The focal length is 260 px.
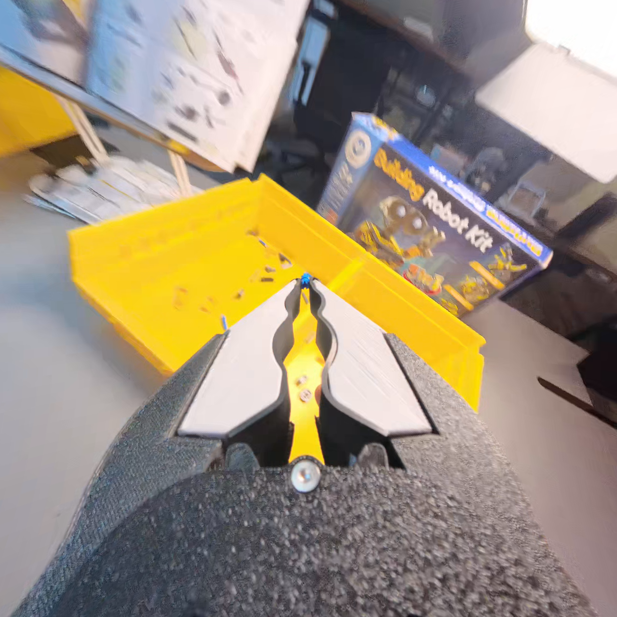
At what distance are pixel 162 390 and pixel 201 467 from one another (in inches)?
1.09

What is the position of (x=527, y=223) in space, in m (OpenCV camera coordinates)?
(1.145, -0.442, 1.351)

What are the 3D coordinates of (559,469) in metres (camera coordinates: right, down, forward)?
(0.334, 0.214, 0.345)

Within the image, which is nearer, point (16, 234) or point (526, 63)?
point (526, 63)

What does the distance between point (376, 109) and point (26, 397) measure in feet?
7.597

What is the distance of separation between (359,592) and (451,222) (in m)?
0.377

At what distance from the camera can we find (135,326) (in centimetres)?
26.3

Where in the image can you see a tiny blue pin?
[304,280]

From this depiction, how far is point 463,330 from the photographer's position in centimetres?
37.4

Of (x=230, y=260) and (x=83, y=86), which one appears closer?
(x=83, y=86)

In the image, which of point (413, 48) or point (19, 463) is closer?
point (19, 463)

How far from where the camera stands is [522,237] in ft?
1.018

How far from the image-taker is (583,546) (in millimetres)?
295

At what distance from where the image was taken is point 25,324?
0.899ft

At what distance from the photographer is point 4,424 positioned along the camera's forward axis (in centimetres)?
22.6

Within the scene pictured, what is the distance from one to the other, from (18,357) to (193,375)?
31.0 centimetres

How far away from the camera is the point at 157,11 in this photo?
233 millimetres

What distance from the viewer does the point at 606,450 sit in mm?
393
